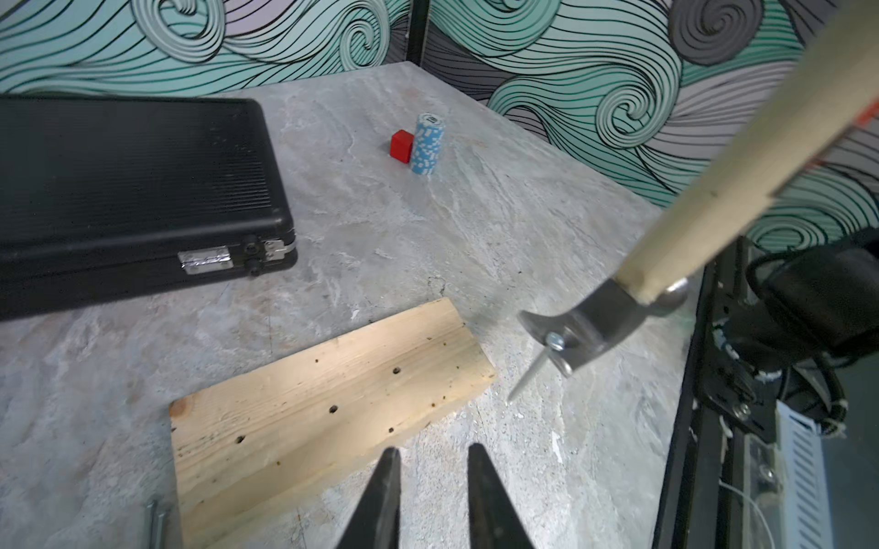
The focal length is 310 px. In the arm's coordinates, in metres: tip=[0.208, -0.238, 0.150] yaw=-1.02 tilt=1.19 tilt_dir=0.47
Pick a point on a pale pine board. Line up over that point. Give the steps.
Pale pine board: pixel (303, 447)
Going straight down, the gripper lands at: (391, 515)
Offset right in the picture ≈ -0.058 m
Offset up in the picture ≈ 0.026 m
Picture right, in the arm's axes = (cos(yaw), sin(yaw)) = (cos(-1.02), sin(-1.02)) = (0.523, -0.852)
Picture up, in the arm's axes = (-sin(yaw), cos(yaw)) = (0.852, 0.523)
Move = offset right × picture right + offset up × picture up = -0.058 × (0.523, -0.852) + 0.026 × (0.852, 0.523) = (-0.008, 0.063) m
Goal = tip + move = (0.208, -0.238) + (-0.008, 0.063) = (0.200, -0.175) m
Length of the move = √((-0.008)² + 0.063²) = 0.064 m
Lined up to begin with (within 0.02 m)? 0.064 ≥ 0.02, so no
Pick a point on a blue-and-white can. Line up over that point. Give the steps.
Blue-and-white can: pixel (431, 126)
Going straight down, the gripper lands at: (391, 515)
Offset right in the picture ≈ 0.014 m
Offset up in the picture ≈ 0.399 m
Picture right, in the arm's axes = (cos(yaw), sin(yaw)) = (cos(-1.02), sin(-1.02)) = (0.523, -0.852)
Picture up, in the arm's axes = (-sin(yaw), cos(yaw)) = (0.852, 0.523)
Move = offset right × picture right + offset up × picture up = 0.014 × (0.523, -0.852) + 0.399 × (0.852, 0.523) = (0.347, 0.197) m
Goal = tip + move = (0.208, -0.238) + (0.347, 0.197) = (0.555, -0.041) m
Length of the move = √(0.347² + 0.197²) = 0.399 m
Lined up to begin with (within 0.02 m)? 0.399 ≥ 0.02, so no
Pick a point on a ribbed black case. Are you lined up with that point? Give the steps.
Ribbed black case: pixel (144, 201)
Going straight down, the gripper lands at: (391, 515)
Offset right in the picture ≈ -0.217 m
Offset up in the picture ≈ 0.181 m
Picture right, in the arm's axes = (cos(yaw), sin(yaw)) = (cos(-1.02), sin(-1.02)) = (0.523, -0.852)
Picture up, in the arm's axes = (-sin(yaw), cos(yaw)) = (0.852, 0.523)
Move = offset right × picture right + offset up × picture up = -0.217 × (0.523, -0.852) + 0.181 × (0.852, 0.523) = (0.041, 0.280) m
Goal = tip + move = (0.208, -0.238) + (0.041, 0.280) = (0.249, 0.042) m
Length of the move = √(0.041² + 0.280²) = 0.283 m
Lined up (within 0.02 m)? 0.283 ≥ 0.02, so no
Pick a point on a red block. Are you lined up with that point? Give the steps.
Red block: pixel (401, 142)
Going straight down, the gripper lands at: (391, 515)
Offset right in the picture ≈ -0.025 m (as if seen from straight overhead; perspective puts the point's pixel right of the landing spot)
Offset up in the picture ≈ 0.421 m
Picture right, in the arm's axes = (cos(yaw), sin(yaw)) = (cos(-1.02), sin(-1.02)) = (0.523, -0.852)
Picture up, in the arm's axes = (-sin(yaw), cos(yaw)) = (0.852, 0.523)
Move = offset right × picture right + offset up × picture up = -0.025 × (0.523, -0.852) + 0.421 × (0.852, 0.523) = (0.346, 0.241) m
Goal = tip + move = (0.208, -0.238) + (0.346, 0.241) = (0.554, 0.003) m
Length of the move = √(0.346² + 0.241²) = 0.422 m
Lined up (within 0.02 m)? 0.422 ≥ 0.02, so no
